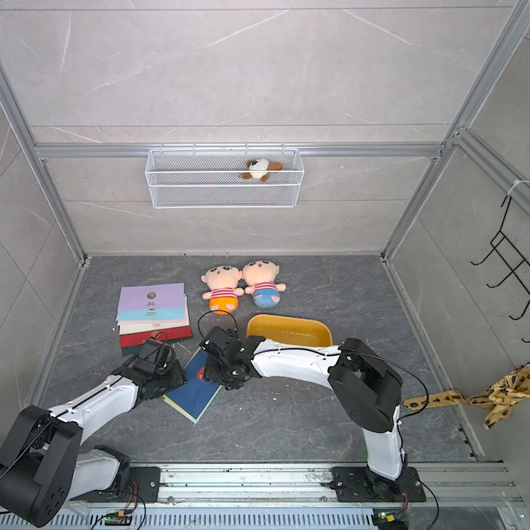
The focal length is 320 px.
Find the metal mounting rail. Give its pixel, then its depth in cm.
(199, 487), 75.9 cm
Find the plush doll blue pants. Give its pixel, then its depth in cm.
(260, 276), 106.7 cm
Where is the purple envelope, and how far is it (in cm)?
(159, 295), 110.4 cm
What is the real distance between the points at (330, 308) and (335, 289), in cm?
8.8
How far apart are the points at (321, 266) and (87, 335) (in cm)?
84.8
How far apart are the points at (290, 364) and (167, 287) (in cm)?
65.0
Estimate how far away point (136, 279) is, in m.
1.16
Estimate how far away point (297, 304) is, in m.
1.09
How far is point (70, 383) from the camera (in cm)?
91.8
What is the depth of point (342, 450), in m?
0.80
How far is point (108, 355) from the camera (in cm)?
97.1
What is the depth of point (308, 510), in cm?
72.3
